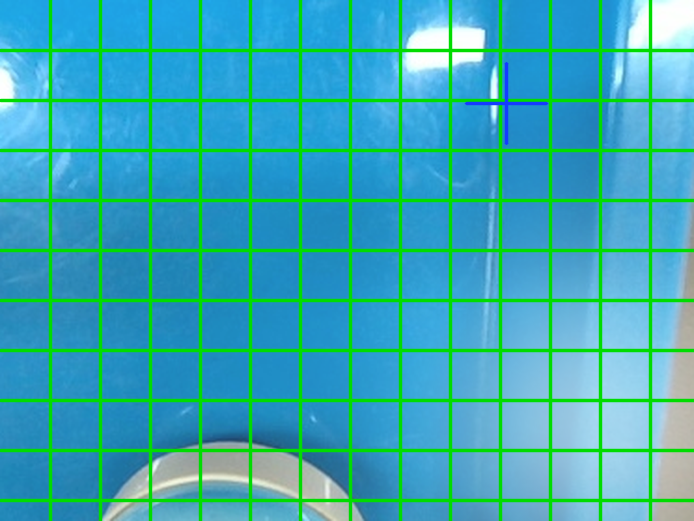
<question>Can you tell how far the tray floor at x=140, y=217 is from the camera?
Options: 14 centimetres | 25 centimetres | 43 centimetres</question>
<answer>14 centimetres</answer>
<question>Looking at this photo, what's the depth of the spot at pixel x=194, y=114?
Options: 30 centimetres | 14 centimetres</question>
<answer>14 centimetres</answer>
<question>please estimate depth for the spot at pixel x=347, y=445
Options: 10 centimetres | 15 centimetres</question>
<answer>15 centimetres</answer>
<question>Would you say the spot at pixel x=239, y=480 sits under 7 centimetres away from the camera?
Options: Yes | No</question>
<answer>No</answer>
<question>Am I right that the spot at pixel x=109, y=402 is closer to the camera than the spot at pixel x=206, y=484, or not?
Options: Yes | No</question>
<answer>No</answer>
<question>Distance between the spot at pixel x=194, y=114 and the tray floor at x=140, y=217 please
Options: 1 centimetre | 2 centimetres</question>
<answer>2 centimetres</answer>
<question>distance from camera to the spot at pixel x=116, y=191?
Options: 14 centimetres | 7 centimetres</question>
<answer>14 centimetres</answer>
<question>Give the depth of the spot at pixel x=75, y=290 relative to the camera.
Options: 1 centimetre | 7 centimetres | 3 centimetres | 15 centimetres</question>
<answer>15 centimetres</answer>
